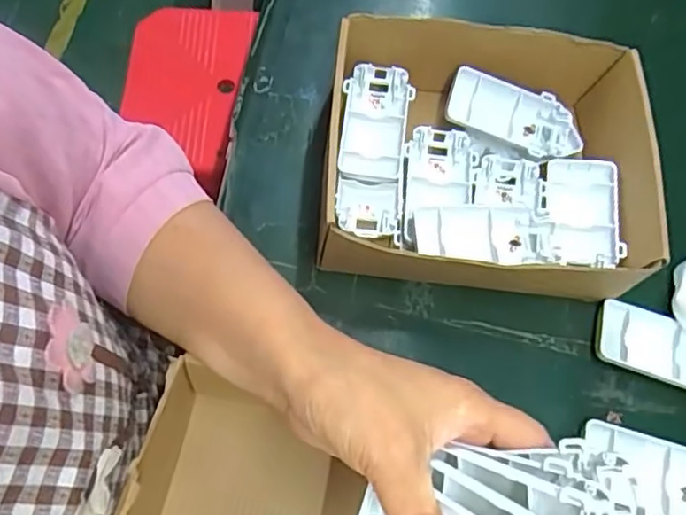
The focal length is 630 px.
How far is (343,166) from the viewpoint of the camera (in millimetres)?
456

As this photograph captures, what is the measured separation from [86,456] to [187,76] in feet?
2.267

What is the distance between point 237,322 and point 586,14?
466 millimetres

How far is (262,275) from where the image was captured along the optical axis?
1.076 ft

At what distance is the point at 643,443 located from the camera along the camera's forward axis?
408 mm

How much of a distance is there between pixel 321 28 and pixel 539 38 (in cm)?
17.3

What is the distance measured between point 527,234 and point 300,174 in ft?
0.556

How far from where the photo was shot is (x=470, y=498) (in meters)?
0.267

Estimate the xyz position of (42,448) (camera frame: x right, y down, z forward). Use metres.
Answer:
(-0.123, 0.079, 0.252)

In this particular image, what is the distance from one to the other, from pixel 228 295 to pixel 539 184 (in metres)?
0.254

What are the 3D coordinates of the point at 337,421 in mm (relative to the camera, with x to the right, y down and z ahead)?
(-3, 69, 269)

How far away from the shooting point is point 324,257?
16.48 inches

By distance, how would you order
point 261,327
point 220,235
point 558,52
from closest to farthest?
point 261,327 → point 220,235 → point 558,52

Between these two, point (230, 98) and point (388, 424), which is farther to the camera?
point (230, 98)

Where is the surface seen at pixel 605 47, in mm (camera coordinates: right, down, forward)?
(186, -150, 461)

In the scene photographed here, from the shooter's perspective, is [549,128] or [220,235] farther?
[549,128]

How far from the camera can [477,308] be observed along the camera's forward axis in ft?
1.448

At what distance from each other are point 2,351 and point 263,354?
114mm

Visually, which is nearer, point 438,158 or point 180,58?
point 438,158

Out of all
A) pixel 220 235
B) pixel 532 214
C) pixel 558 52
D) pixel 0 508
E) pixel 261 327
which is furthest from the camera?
pixel 558 52

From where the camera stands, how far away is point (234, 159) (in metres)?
0.480

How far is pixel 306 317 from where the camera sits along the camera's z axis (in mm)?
313

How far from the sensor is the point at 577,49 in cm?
46.9
